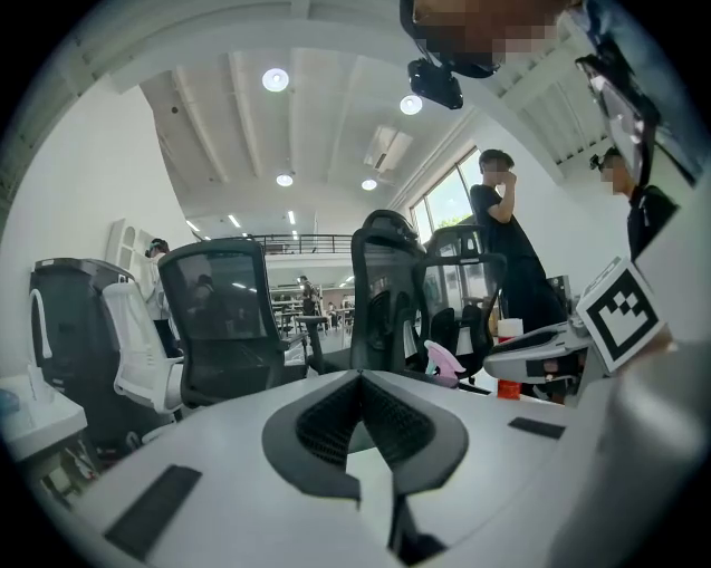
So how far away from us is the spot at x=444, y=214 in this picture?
446.0 centimeters
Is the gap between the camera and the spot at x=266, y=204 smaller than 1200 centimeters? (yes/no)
yes
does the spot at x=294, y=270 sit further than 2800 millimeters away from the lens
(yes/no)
yes
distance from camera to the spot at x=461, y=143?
293.1 centimeters
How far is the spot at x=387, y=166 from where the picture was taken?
450.1 centimeters
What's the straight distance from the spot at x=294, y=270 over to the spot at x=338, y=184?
352.6 centimeters
